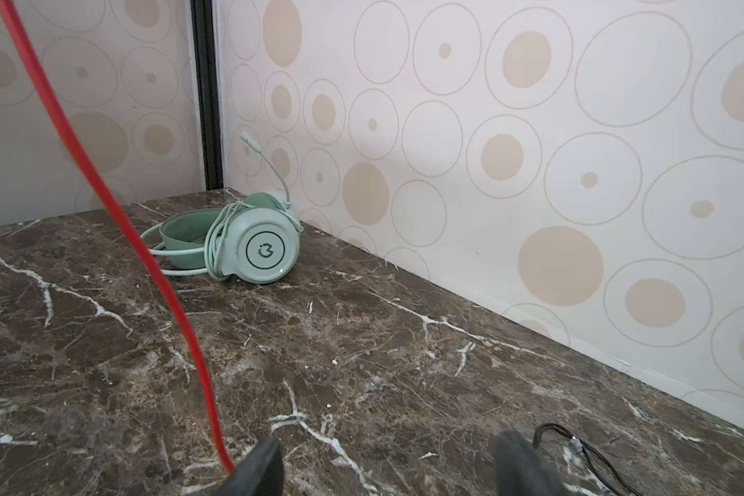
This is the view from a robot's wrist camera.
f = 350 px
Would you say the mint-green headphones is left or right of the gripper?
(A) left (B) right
A
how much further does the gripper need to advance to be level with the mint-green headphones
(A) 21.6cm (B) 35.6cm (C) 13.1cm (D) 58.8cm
B
